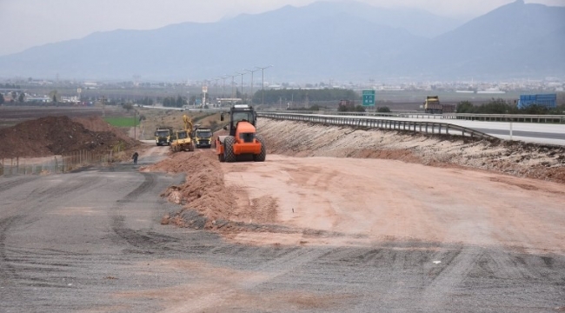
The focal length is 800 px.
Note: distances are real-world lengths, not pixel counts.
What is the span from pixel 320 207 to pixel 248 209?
2.12 meters

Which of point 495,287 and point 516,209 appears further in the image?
point 516,209

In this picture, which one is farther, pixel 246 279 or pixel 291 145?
pixel 291 145

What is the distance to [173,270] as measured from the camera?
1434cm

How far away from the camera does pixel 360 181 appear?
28906mm

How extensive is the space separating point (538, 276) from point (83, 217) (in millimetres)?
12409

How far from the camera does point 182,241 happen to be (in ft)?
58.4

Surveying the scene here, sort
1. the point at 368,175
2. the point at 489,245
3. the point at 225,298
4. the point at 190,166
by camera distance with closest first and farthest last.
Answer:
the point at 225,298, the point at 489,245, the point at 368,175, the point at 190,166

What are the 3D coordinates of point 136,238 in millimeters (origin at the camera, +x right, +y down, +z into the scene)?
(-3328, 1866, 18094)

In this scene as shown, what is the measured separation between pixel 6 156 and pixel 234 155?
148ft

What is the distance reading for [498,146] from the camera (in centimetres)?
3844

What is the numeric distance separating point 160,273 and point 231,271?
126 centimetres

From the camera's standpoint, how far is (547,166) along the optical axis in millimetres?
32125

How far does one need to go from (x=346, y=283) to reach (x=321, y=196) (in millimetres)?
11130

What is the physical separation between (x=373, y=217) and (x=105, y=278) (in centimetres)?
903

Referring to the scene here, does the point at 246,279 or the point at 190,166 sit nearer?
the point at 246,279

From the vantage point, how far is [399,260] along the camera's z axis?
15.5 metres

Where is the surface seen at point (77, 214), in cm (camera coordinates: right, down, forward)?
(-573, 162, 2228)

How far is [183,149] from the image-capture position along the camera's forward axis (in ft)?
244

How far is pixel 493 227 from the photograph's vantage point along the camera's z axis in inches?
774

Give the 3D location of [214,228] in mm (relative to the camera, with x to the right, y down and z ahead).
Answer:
(-1666, 1750, 19438)

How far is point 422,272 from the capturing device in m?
14.3

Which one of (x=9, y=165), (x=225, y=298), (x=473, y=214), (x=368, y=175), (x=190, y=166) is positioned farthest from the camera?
(x=9, y=165)
